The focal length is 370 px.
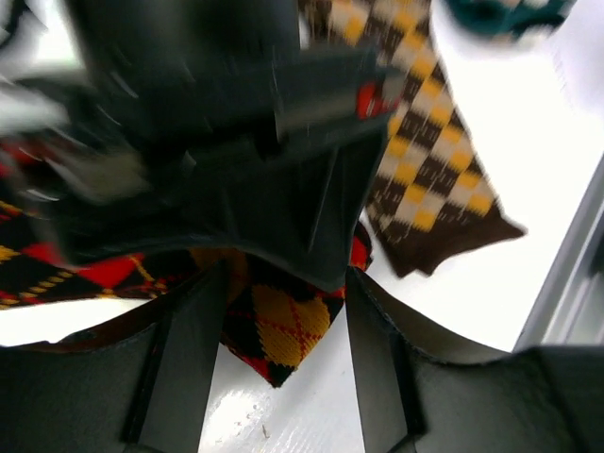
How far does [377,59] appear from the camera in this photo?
0.096 meters

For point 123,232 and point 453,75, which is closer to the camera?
point 123,232

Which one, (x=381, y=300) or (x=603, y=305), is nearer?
(x=381, y=300)

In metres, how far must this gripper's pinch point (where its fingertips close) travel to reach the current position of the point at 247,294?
0.029

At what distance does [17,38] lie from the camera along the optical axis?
165 mm

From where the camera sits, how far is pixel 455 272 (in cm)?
22.1

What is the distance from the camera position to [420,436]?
6.4cm

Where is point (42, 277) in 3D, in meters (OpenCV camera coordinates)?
(-0.107, 0.020, 0.152)

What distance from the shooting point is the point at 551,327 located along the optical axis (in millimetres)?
237

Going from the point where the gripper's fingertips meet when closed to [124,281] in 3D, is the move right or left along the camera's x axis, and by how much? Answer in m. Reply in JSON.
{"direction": "left", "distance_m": 0.070}

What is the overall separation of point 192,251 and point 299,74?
0.107 m

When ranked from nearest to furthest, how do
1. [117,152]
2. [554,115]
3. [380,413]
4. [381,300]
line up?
[117,152] < [380,413] < [381,300] < [554,115]

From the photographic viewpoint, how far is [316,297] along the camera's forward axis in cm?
16.8

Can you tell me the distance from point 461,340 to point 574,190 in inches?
9.82

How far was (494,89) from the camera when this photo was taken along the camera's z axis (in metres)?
0.248

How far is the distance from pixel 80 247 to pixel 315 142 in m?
0.059

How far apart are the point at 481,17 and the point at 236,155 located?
9.15 inches

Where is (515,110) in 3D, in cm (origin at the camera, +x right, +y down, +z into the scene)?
(14.8, -8.1, 25.2)

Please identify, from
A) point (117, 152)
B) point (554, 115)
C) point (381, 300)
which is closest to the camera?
point (117, 152)

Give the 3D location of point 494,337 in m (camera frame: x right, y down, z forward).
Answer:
(0.119, 0.067, 0.225)

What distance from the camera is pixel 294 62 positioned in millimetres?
79

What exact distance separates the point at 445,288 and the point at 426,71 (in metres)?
0.131

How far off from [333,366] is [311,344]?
32mm

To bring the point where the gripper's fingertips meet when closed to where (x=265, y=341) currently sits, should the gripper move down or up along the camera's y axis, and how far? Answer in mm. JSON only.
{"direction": "down", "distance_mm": 31}

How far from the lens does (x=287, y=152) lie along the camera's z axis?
91mm

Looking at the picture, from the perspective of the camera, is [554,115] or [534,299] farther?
[554,115]

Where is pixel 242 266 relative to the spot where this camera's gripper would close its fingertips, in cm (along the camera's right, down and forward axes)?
(-2.1, 0.0, 2.2)
